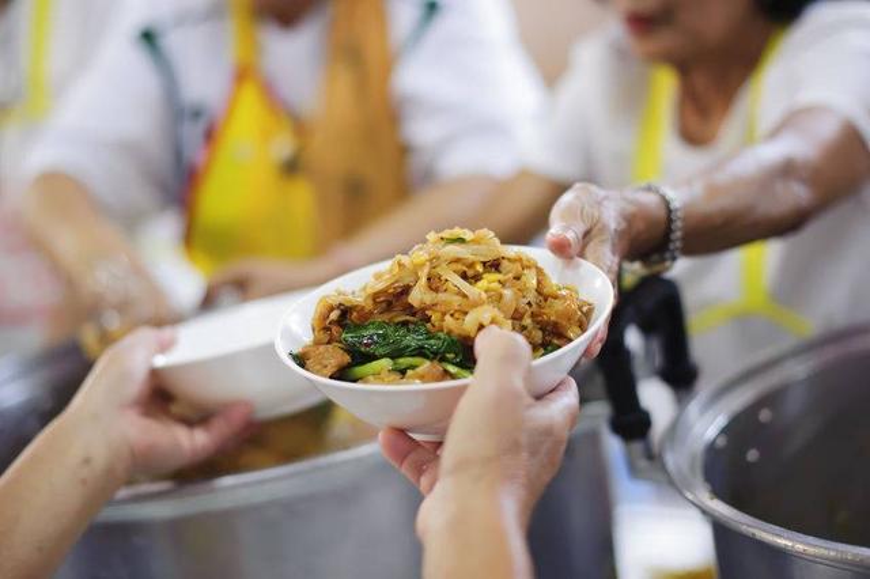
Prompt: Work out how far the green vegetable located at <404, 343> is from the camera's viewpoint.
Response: 78.7 cm

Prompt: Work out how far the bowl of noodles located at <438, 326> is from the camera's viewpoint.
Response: 78.1 cm

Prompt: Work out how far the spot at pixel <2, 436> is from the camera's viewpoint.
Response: 109.6 cm

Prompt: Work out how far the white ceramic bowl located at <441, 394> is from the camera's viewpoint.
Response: 74.7 cm

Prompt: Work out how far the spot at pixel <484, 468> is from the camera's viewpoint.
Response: 71.6 cm

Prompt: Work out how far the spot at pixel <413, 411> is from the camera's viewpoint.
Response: 75.8 cm

